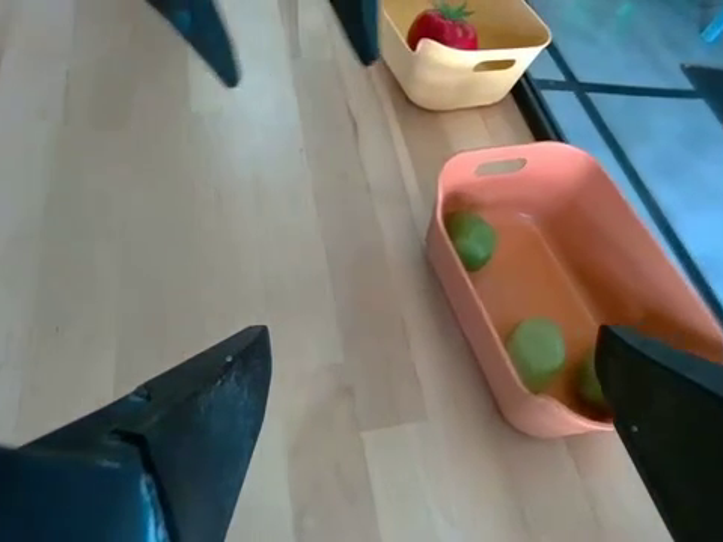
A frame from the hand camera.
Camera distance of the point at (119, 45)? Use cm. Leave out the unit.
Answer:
44.5
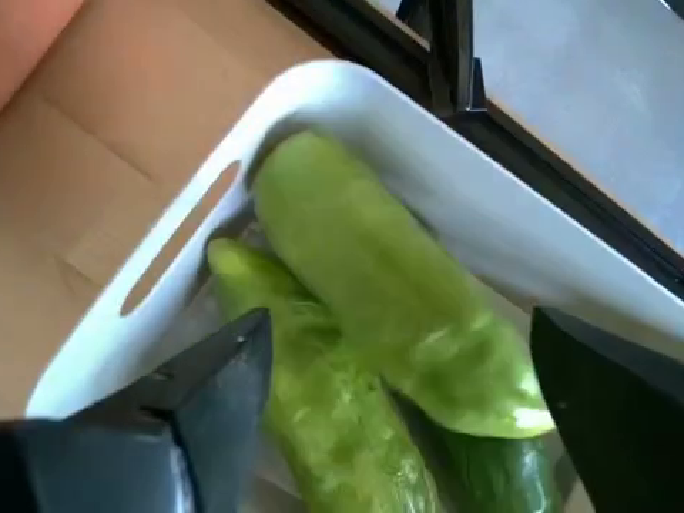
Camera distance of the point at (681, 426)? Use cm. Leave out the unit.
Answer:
6.2
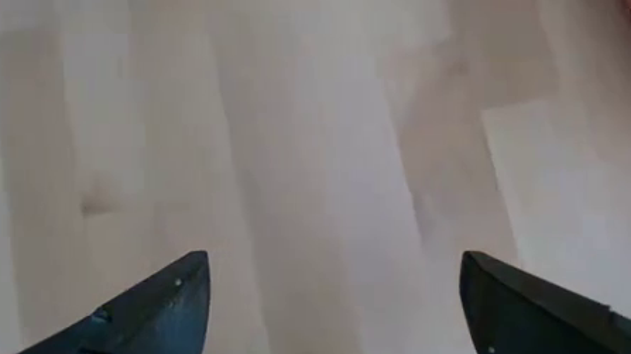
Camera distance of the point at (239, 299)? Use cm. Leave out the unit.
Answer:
24.7
